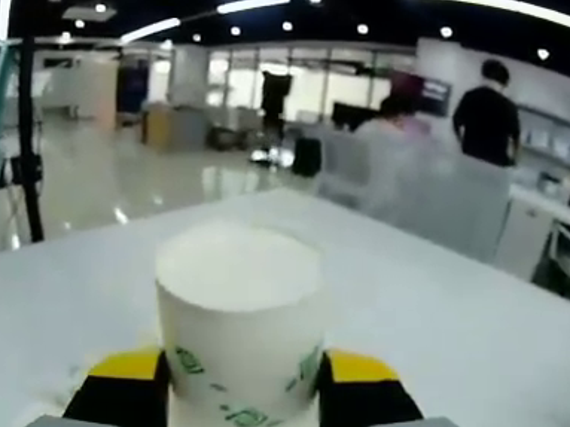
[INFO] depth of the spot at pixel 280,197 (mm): 993
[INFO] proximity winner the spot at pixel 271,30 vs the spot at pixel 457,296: spot at pixel 457,296
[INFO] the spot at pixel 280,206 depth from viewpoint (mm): 908
